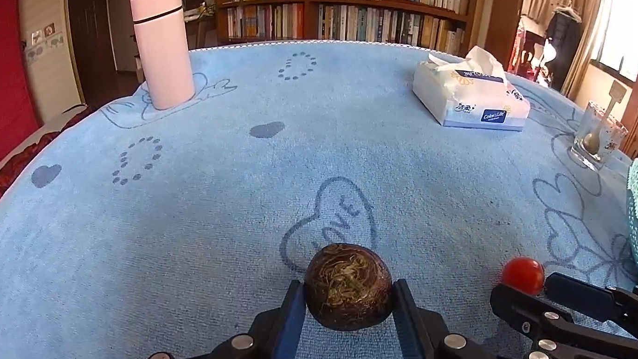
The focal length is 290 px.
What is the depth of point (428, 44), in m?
1.062
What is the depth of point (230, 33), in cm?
155.5
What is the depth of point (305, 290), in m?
0.116
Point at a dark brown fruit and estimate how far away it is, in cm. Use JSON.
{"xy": [348, 287], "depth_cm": 10.9}
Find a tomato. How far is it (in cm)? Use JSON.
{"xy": [523, 275], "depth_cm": 14.0}
